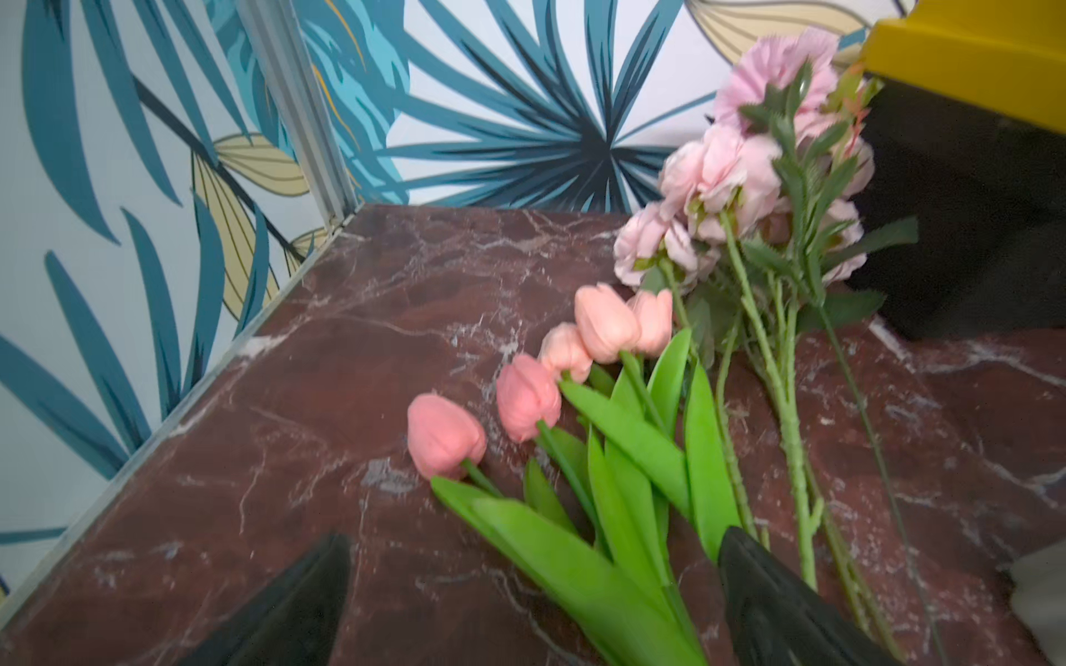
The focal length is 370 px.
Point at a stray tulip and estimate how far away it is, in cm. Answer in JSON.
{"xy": [527, 392], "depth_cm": 19.6}
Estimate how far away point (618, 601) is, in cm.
12.2
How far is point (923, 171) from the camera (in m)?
0.235
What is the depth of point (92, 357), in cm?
24.1
